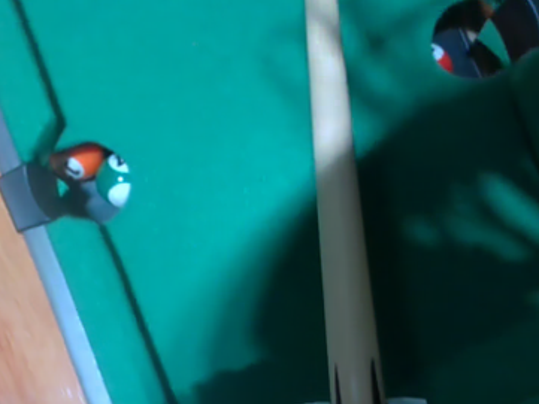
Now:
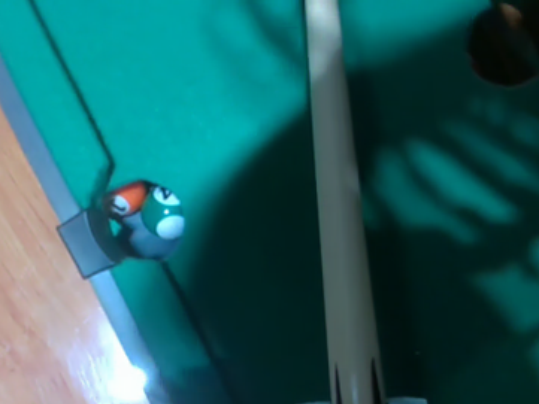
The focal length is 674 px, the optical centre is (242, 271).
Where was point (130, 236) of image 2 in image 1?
[86, 202]
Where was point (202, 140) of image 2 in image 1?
[156, 108]
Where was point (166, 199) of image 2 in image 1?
[119, 166]
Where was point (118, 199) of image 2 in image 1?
[72, 161]
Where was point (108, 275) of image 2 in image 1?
[42, 231]
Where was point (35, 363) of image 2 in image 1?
out of view
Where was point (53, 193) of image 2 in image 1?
out of view
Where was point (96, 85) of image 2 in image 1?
[55, 45]
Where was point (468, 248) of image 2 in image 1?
[414, 238]
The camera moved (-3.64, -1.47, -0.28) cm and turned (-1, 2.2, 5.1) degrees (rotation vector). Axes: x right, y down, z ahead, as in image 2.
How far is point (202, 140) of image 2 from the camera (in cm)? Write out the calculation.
In image 1: (156, 108)
Lens distortion: small
Corrected for the turn = (156, 108) rotated by (1, -2.2, -5.1) degrees = (114, 104)
Disparity in x = 114 - 202 = -88 px
Pixels from centre = 114 - 242 = -128 px
Depth = (focal length × move right - pixels from centre × move ahead) / disparity = (674 × (-3.64) - (-128) × (-0.28)) / (-88) = (-2453.36 - 35.84) / (-88) = -2489.2 / (-88) = 28.3 cm
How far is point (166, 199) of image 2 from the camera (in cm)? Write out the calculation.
In image 1: (119, 166)
Lens distortion: small
Corrected for the turn = (119, 166) rotated by (1, -2.2, -5.1) degrees = (82, 166)
Disparity in x = 82 - 166 = -84 px
Pixels from centre = 82 - 242 = -160 px
Depth = (focal length × move right - pixels from centre × move ahead) / disparity = (674 × (-3.64) - (-160) × (-0.28)) / (-84) = (-2453.36 - 44.8) / (-84) = -2498.16 / (-84) = 29.7 cm
